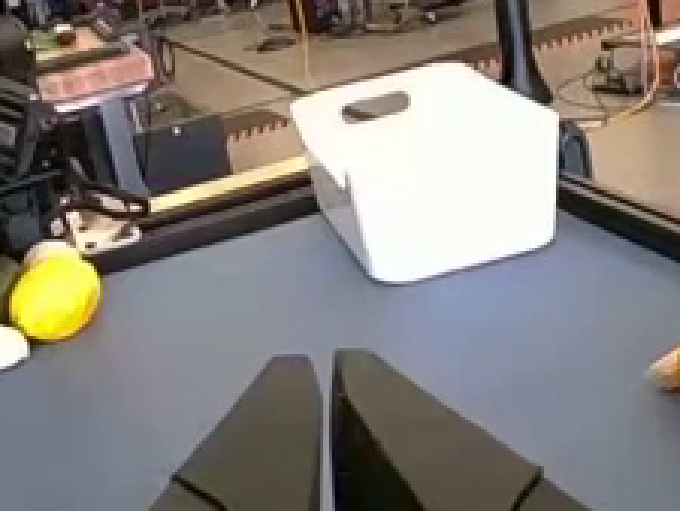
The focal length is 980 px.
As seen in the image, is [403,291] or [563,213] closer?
[403,291]

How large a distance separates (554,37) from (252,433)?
17.135ft

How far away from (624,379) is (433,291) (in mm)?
156

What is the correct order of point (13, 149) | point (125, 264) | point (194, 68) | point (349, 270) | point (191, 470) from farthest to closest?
point (194, 68)
point (125, 264)
point (349, 270)
point (13, 149)
point (191, 470)

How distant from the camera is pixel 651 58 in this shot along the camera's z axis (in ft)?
14.308

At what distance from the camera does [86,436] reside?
51.8 centimetres

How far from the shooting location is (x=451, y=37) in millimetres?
4739

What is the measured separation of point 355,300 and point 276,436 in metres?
0.546

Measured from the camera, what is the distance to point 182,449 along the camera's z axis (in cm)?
49.3

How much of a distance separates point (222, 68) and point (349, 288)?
3983 mm

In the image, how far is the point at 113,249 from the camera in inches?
29.80

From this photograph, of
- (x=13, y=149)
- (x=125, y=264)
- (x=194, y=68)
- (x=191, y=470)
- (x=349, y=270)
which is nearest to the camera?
(x=191, y=470)

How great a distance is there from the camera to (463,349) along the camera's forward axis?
1.788 ft

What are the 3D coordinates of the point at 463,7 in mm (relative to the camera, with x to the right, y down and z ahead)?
(637, -1312, 5326)

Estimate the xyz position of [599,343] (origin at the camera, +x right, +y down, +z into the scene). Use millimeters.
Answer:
(131, 45, 529)

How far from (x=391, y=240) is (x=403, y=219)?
1.5 centimetres

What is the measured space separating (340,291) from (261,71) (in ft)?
13.019

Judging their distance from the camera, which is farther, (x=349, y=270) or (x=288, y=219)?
(x=288, y=219)

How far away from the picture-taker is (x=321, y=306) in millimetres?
627

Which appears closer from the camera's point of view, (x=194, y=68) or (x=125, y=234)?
(x=125, y=234)

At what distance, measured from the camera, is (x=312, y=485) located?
0.076 metres

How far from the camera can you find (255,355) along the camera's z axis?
22.88 inches

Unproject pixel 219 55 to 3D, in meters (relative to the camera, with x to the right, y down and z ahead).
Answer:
(-0.586, -0.954, 4.674)
